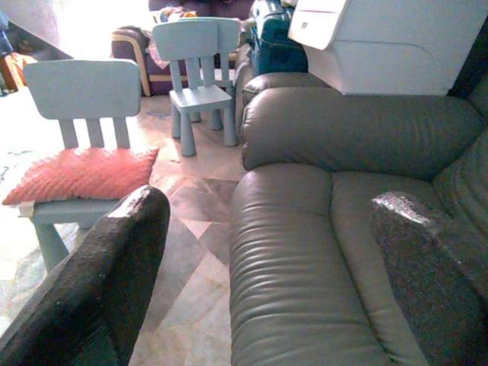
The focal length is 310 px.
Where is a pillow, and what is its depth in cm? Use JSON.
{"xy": [97, 173], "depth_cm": 96.2}
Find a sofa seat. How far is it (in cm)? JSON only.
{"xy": [310, 290], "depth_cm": 53.1}
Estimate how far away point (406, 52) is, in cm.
81.0
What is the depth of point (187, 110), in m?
1.661
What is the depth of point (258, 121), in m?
0.831
